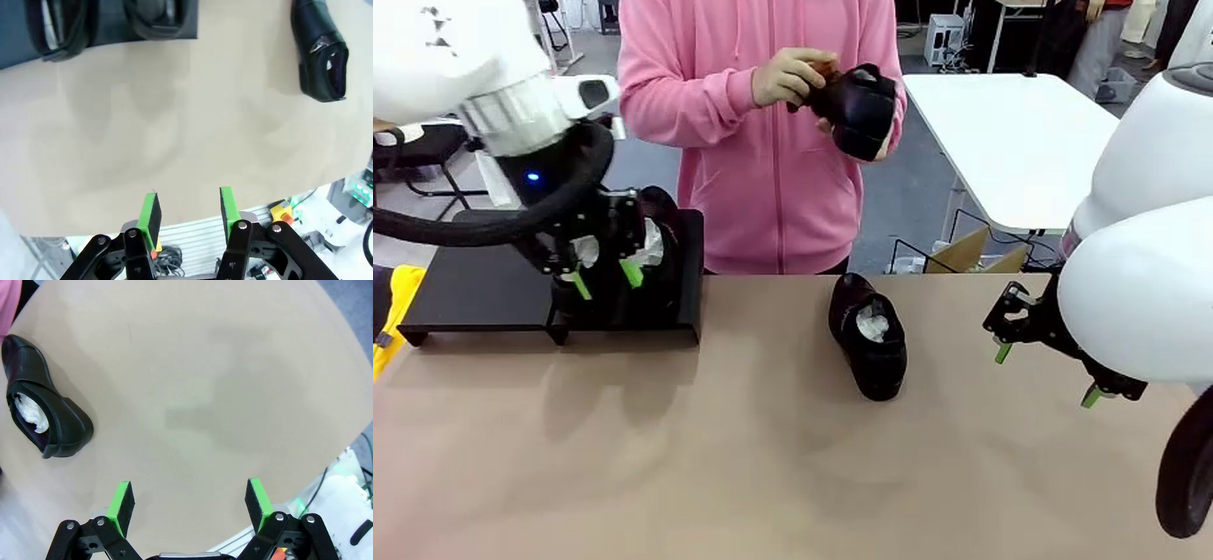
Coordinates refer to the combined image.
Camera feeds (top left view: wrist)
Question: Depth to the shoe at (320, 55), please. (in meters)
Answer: 0.317 meters

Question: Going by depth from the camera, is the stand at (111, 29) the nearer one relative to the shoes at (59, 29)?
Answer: no

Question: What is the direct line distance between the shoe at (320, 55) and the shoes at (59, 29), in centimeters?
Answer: 41.9 centimeters

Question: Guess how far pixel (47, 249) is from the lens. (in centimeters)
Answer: 148.2 centimeters

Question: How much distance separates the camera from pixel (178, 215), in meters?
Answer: 0.469 meters

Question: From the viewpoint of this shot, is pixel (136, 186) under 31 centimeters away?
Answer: no

